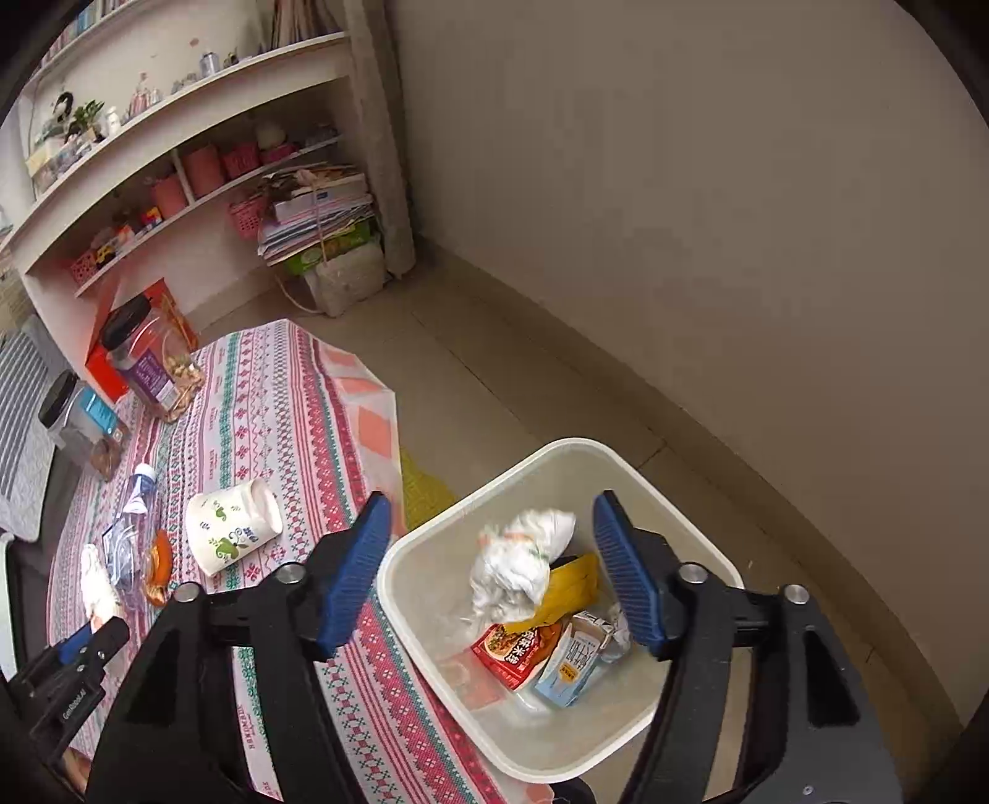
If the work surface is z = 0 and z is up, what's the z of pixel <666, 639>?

about 8 inches

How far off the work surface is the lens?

about 11 inches

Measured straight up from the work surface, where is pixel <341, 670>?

about 0 inches

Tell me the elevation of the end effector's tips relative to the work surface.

about 6 inches

